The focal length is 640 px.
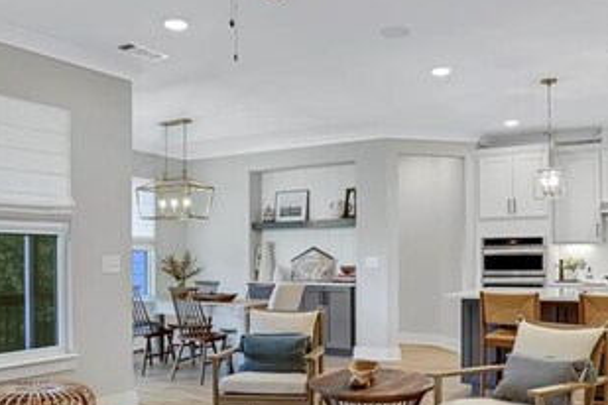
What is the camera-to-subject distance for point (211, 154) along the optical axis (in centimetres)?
937

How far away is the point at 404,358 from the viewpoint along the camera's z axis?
749 centimetres

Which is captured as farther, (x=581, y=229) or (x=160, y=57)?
(x=581, y=229)

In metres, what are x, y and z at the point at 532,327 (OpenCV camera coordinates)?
(1.32, 0.72, 3.61)

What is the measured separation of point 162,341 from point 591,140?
5.60m

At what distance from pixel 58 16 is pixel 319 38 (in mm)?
1757

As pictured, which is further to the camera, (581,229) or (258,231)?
(258,231)

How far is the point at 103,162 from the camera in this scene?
504cm

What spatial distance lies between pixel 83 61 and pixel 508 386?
149 inches

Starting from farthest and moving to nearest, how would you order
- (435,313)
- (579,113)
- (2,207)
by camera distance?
(435,313) > (579,113) > (2,207)

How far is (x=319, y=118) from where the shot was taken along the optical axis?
7.43m

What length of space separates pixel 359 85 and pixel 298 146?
264 centimetres

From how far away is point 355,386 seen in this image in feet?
10.3

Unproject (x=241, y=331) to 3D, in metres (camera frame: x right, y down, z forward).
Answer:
(-0.70, 1.45, 7.02)

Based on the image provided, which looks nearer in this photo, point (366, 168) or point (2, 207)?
point (2, 207)

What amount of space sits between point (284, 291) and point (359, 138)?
10.0 ft

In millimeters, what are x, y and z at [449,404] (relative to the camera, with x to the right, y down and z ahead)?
(765, 1061, 3260)

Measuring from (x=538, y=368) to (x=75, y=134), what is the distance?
11.9ft

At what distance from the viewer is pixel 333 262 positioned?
874 cm

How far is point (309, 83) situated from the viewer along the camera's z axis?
5.89 metres

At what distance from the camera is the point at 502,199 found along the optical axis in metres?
7.84

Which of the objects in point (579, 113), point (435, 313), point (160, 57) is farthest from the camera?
point (435, 313)

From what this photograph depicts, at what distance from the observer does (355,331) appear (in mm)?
7890
